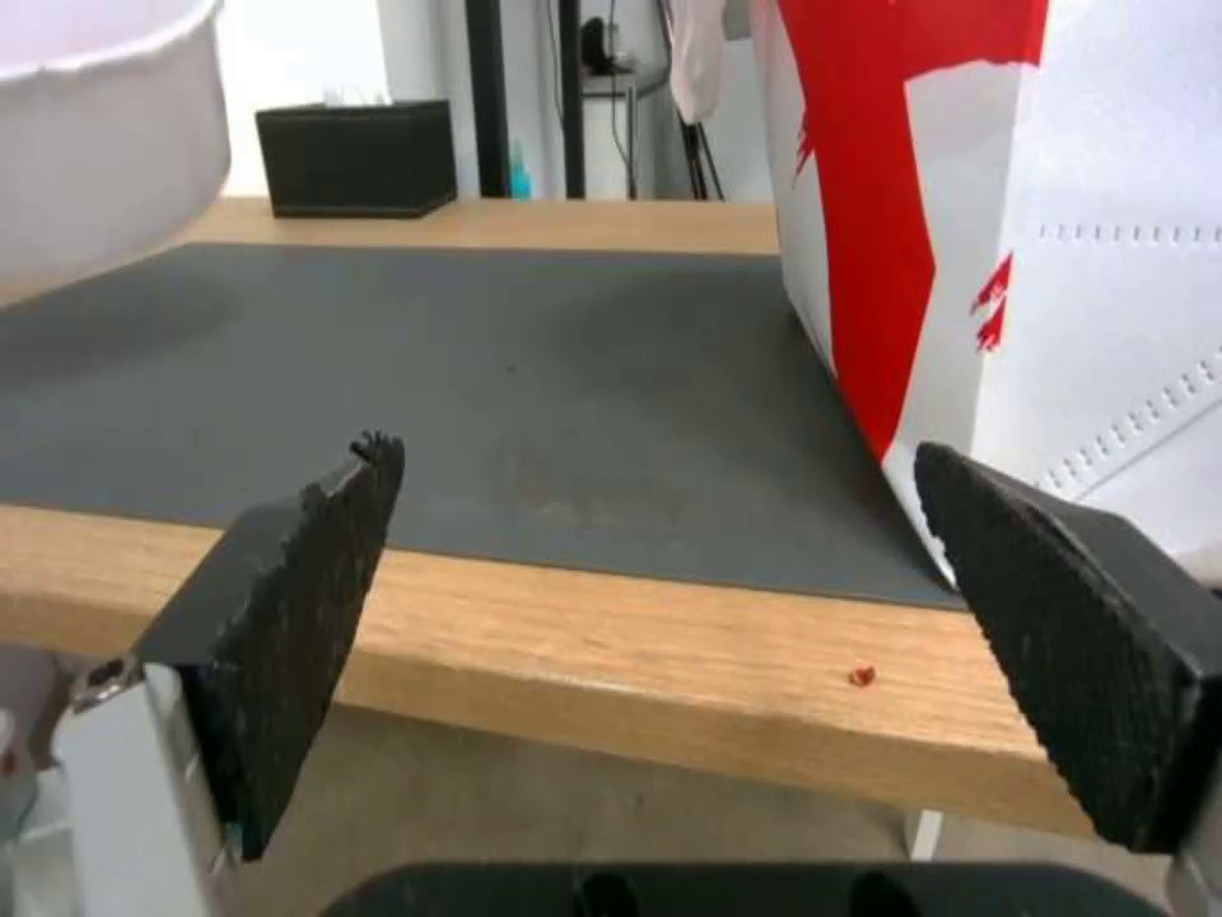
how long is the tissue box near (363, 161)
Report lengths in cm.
Approximately 23.2 centimeters.

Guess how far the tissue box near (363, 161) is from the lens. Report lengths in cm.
Approximately 75.2 centimeters.

